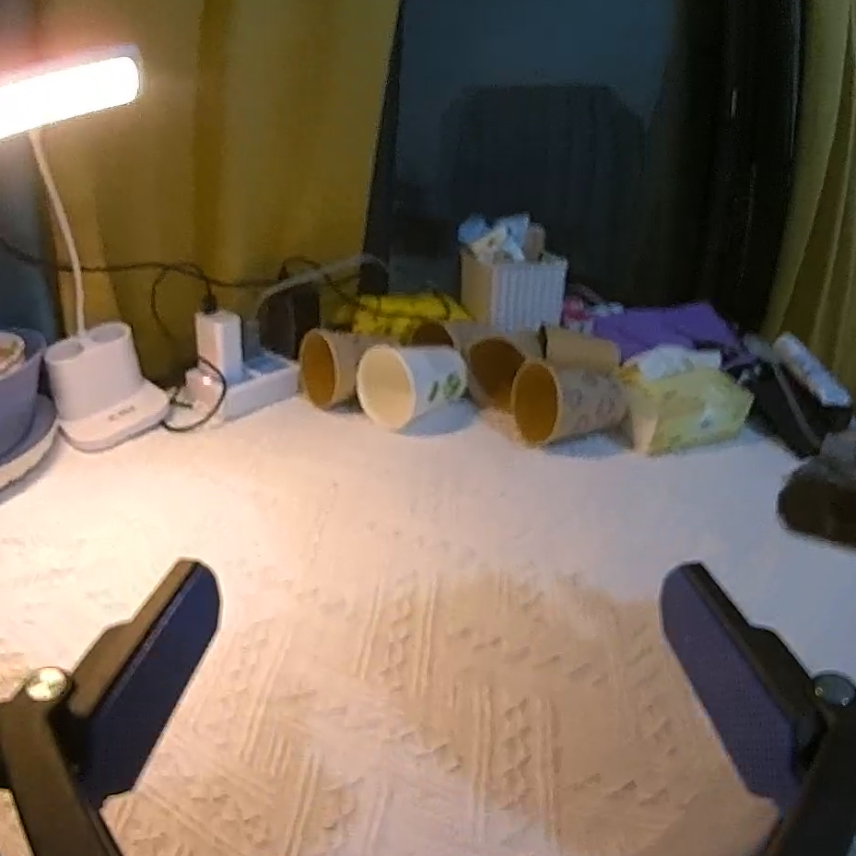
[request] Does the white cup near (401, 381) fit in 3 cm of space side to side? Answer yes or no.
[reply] no
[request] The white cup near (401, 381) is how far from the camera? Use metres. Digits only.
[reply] 0.481
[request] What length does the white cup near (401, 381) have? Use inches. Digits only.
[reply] 3.9
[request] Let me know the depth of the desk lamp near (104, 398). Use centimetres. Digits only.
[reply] 45.6
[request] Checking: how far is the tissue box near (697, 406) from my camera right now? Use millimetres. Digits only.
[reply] 468
